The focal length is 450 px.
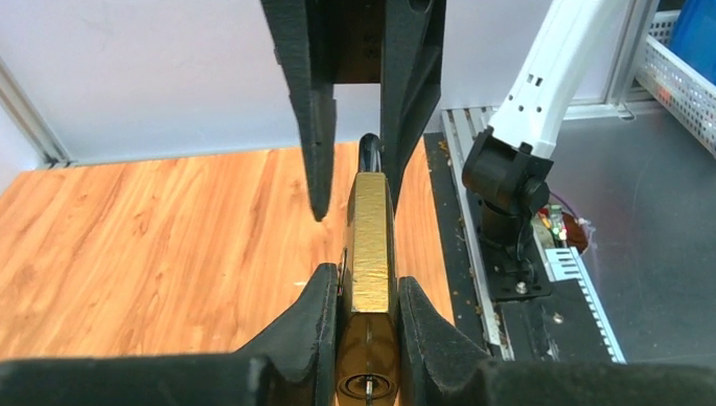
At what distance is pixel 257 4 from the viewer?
693mm

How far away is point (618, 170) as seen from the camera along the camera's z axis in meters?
0.64

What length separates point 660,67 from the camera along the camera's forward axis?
685mm

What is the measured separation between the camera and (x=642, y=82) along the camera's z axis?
2.460 ft

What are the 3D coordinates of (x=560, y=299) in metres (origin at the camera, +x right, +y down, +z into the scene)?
(0.228, 0.108, 0.490)

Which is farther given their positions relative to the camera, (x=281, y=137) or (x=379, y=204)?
(x=281, y=137)

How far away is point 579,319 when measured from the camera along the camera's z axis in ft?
1.54

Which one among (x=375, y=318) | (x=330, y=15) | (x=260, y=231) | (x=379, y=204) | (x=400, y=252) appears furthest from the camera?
(x=260, y=231)

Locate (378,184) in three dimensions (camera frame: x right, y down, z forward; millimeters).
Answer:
(6, -5, 136)

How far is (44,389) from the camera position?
0.04 m

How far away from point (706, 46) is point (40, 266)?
101.7 cm

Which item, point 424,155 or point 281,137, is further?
point 281,137

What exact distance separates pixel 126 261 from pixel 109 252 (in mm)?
39

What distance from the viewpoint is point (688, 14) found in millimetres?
708

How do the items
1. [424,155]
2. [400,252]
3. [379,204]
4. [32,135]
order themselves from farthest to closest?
[32,135], [424,155], [400,252], [379,204]

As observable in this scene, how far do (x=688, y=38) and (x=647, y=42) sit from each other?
7.8 centimetres

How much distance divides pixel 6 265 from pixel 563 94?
0.74 meters

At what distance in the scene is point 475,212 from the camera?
0.61 metres

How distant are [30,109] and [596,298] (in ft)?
3.07

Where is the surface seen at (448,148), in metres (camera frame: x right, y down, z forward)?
(0.147, -0.088, 0.728)

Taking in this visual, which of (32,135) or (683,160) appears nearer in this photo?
(683,160)

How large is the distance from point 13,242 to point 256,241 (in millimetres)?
371

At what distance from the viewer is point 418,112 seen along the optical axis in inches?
7.95
